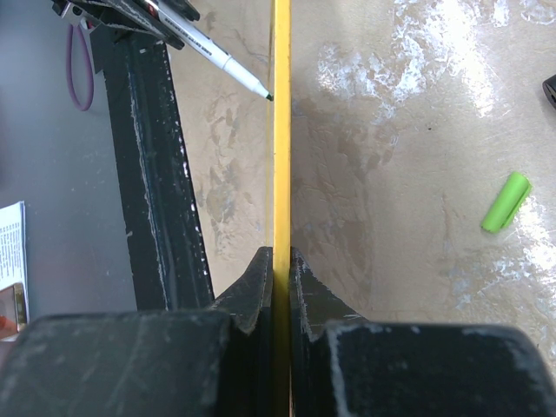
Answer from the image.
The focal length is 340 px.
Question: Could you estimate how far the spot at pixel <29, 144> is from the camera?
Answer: 0.55 m

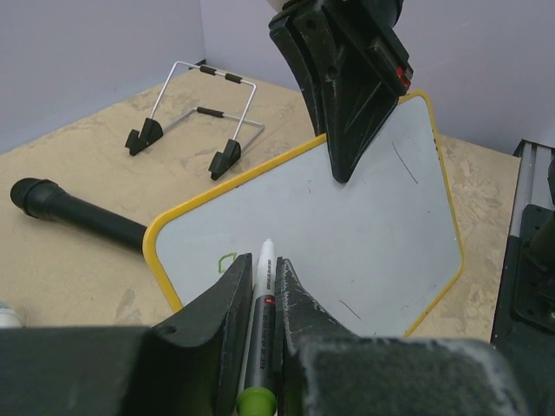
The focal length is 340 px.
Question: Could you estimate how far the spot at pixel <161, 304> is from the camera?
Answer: 0.34 m

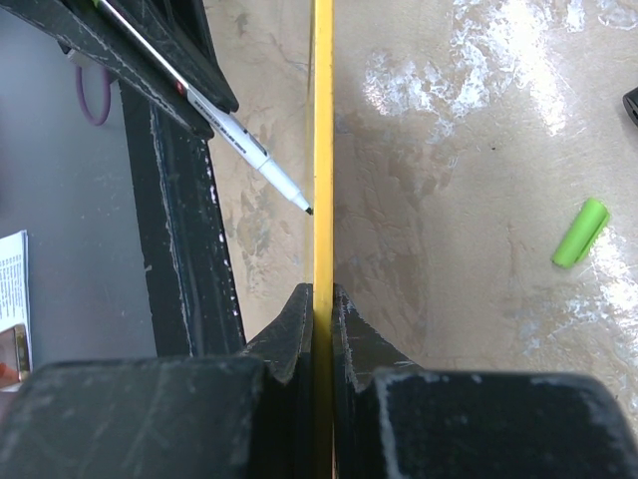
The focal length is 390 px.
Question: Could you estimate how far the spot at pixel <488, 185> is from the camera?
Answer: 0.26 m

